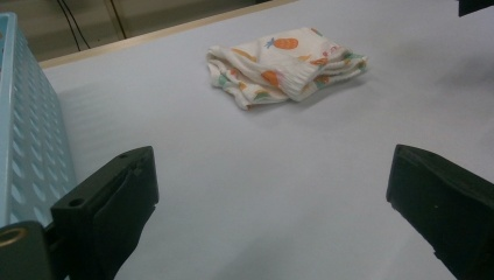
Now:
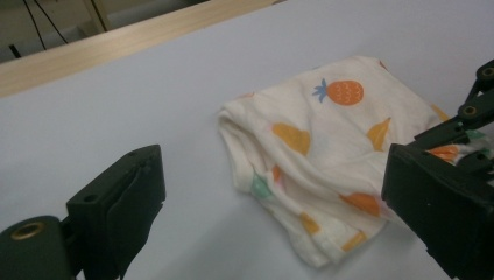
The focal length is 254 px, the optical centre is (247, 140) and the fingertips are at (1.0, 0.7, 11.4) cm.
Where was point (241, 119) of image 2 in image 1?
[218, 52]
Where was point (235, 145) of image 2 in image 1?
[214, 66]
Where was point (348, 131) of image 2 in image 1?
[283, 58]
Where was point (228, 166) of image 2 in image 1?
[210, 80]
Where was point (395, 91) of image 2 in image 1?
[318, 41]
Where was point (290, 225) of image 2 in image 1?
[234, 91]
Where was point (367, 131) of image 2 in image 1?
[296, 57]
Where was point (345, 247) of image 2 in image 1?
[257, 93]
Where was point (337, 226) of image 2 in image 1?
[255, 86]
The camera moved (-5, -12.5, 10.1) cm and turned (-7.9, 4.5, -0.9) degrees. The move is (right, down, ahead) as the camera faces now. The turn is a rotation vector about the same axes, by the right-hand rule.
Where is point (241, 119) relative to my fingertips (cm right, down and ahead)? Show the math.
Match in image 1: (218, 52)
Lens distortion: small
Without the rotation = (218, 52) rotated by (7.9, -4.5, 0.9) degrees = (197, 8)
Disparity in y = 8 - 119 = -111 px
Pixels from centre = 8 - 140 = -132 px
Depth = (focal length * move down - pixels from centre * move ahead) / disparity = (254 * (-12.5) - (-132) * 10.1) / (-111) = (-3175 - (-1333.2)) / (-111) = -1841.8 / (-111) = 16.6 cm
Right of the camera = (x - centre x) * depth / focal length = (241 - 247) * 16.6 / 254 = -0.4 cm
Down from the camera = (y - centre y) * depth / focal length = (119 - 140) * 16.6 / 254 = -1.4 cm
Offset = (right, down, depth) - fingertips = (-0.4, -1.4, 16.6) - (1.0, 0.7, 11.4) = (-1.4, -2.1, 5.2) cm
Between the fingers? no
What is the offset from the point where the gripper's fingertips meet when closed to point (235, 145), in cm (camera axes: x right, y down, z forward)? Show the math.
Match in image 1: (214, 66)
Lens distortion: small
Without the rotation = (214, 66) rotated by (7.9, -4.5, 0.9) degrees = (193, 24)
Disparity in y = 24 - 145 = -121 px
Pixels from centre = 24 - 140 = -116 px
Depth = (focal length * move down - pixels from centre * move ahead) / disparity = (254 * (-12.5) - (-116) * 10.1) / (-121) = (-3175 - (-1171.6)) / (-121) = -2003.4 / (-121) = 16.6 cm
Right of the camera = (x - centre x) * depth / focal length = (235 - 247) * 16.6 / 254 = -0.8 cm
Down from the camera = (y - centre y) * depth / focal length = (145 - 140) * 16.6 / 254 = 0.3 cm
Offset = (right, down, depth) - fingertips = (-0.8, 0.3, 16.6) - (1.0, 0.7, 11.4) = (-1.8, -0.4, 5.2) cm
Between the fingers? no
